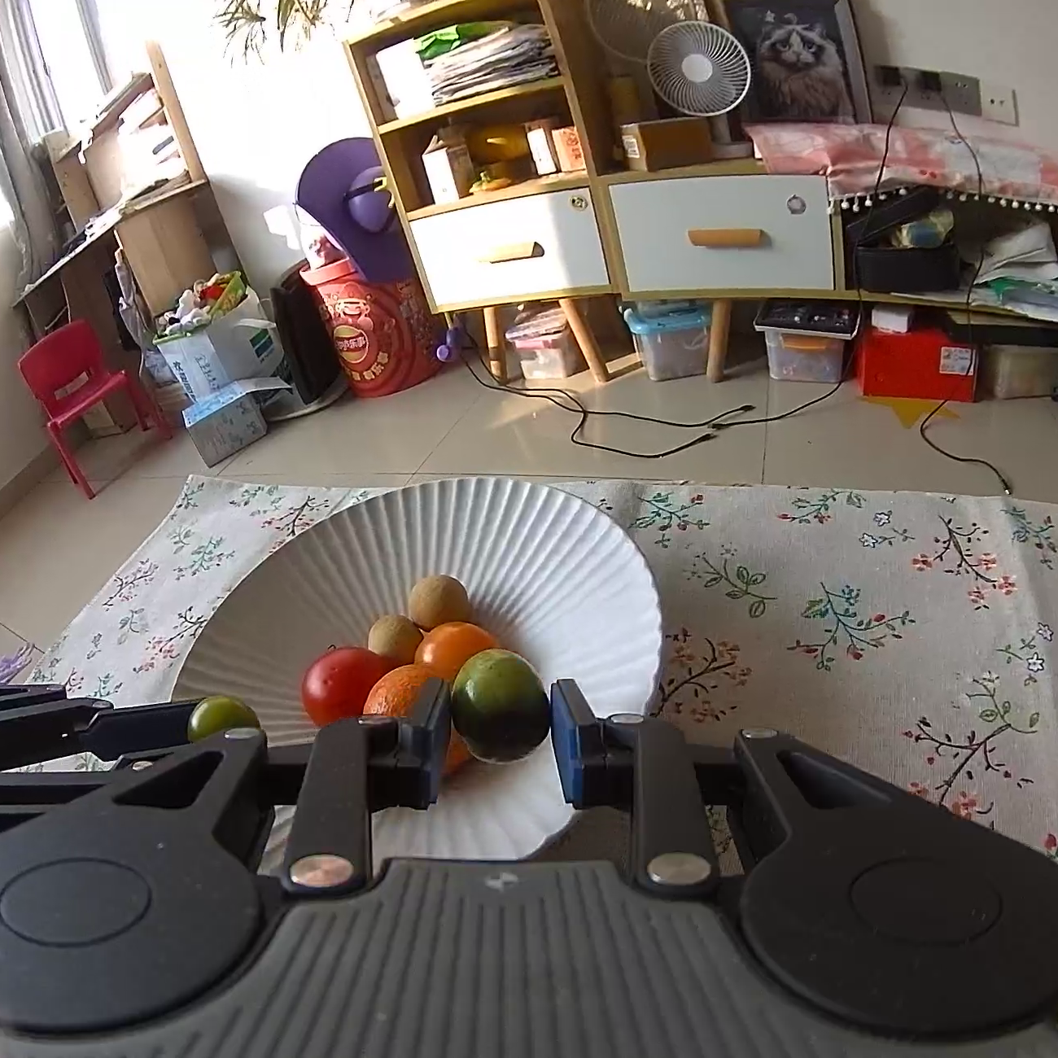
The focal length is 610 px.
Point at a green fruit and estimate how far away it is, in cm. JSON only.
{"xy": [501, 703], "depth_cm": 13.4}
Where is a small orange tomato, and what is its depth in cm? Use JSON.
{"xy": [447, 648], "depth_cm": 22.6}
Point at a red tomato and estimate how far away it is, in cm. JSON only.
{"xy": [338, 681], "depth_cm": 22.6}
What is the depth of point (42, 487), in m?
1.802
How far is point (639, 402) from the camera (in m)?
1.056
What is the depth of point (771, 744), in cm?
8.3
